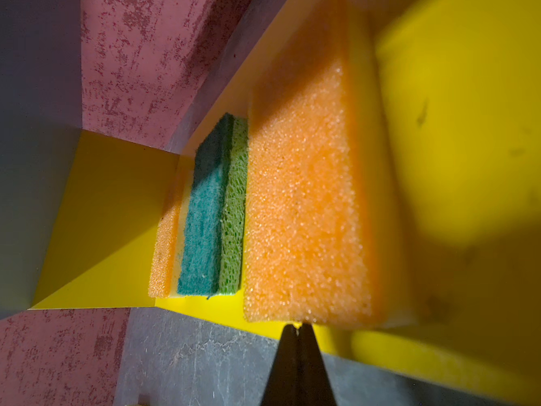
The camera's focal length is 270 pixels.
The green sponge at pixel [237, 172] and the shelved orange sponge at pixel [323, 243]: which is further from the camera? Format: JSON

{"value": "green sponge"}

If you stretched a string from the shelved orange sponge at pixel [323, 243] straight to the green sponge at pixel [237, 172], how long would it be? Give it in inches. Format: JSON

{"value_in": 4.4}

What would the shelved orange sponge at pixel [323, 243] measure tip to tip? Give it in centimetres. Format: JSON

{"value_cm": 11.4}

